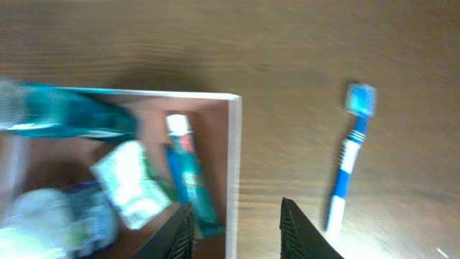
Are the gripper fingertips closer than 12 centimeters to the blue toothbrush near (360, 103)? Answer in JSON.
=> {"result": false}
